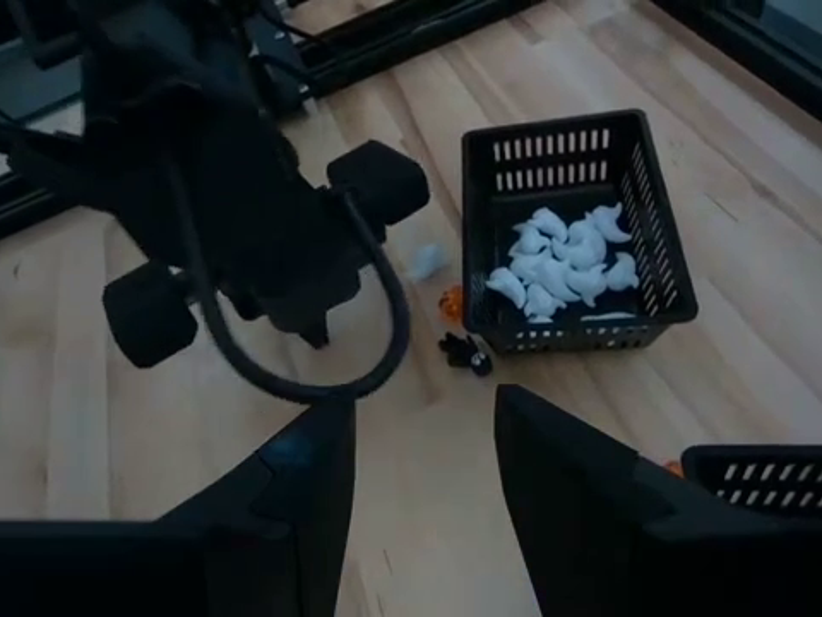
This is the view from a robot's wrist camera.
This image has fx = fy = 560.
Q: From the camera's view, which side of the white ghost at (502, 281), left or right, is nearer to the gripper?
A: left
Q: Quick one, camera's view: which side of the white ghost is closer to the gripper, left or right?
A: left
